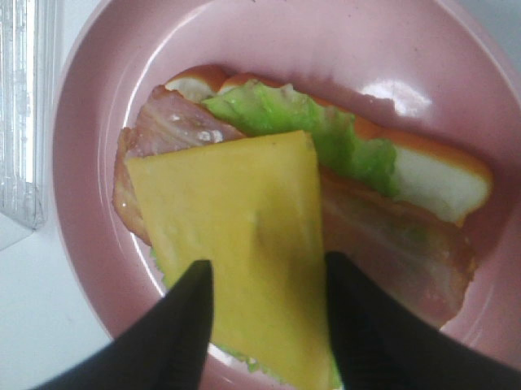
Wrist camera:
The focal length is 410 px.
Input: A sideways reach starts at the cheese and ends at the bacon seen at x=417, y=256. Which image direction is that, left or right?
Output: right
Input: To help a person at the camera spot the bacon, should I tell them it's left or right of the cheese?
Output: right
